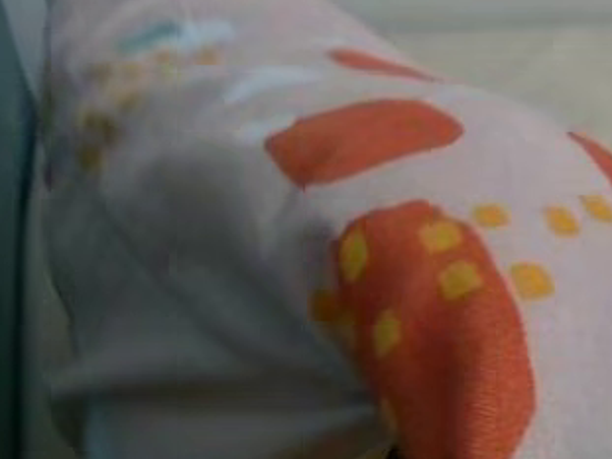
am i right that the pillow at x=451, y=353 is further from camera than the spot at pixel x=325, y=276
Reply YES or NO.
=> NO
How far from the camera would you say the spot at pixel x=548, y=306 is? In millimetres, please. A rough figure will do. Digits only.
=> 75
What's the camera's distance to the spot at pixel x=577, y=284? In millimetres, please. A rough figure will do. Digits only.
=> 79
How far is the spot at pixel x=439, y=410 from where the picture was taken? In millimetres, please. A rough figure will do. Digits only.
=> 71
